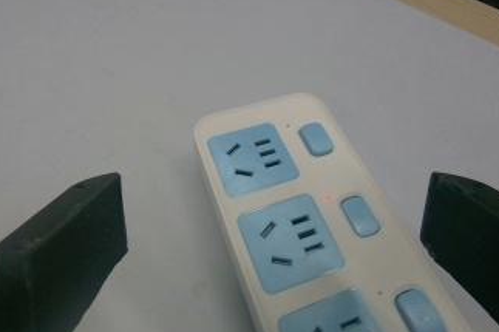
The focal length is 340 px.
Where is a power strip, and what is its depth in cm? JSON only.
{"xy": [345, 294], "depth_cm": 12.3}
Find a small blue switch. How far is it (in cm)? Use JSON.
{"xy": [312, 133], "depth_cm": 16.2}
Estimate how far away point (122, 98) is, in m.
0.213
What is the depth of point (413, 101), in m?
0.218
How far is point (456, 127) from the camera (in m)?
0.207
